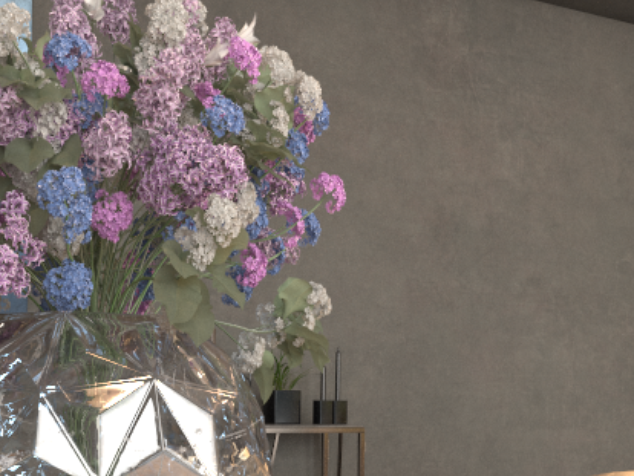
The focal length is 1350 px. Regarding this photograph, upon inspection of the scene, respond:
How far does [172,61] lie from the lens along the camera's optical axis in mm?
718

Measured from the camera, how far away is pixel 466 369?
5882mm

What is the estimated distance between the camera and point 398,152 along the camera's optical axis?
581 centimetres

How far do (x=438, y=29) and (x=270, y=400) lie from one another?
6.03 ft

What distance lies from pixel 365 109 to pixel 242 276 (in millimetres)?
4882

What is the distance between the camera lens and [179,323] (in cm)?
73

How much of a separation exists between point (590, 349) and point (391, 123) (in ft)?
4.78

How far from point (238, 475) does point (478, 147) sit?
5335 millimetres

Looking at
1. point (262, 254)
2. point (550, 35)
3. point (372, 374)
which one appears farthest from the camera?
point (550, 35)

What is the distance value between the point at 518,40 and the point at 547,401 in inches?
64.8

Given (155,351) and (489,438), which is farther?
(489,438)

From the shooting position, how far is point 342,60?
18.8 feet

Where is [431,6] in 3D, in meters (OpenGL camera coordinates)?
(0.50, 0.99, -5.96)

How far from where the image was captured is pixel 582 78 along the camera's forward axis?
6367 mm

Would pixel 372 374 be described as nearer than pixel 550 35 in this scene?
Yes

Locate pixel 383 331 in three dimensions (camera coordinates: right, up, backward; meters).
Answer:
(0.28, -0.39, -5.69)

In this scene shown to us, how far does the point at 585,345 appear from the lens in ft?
20.5

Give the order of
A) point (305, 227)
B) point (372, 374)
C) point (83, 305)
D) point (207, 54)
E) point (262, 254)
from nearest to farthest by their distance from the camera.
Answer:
point (83, 305) → point (207, 54) → point (262, 254) → point (305, 227) → point (372, 374)

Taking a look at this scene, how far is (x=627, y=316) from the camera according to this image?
6382 mm

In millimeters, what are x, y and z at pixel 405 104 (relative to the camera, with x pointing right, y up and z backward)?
(378, 563, -5848)

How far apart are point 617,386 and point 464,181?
4.19ft

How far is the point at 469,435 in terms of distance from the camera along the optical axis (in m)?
5.86
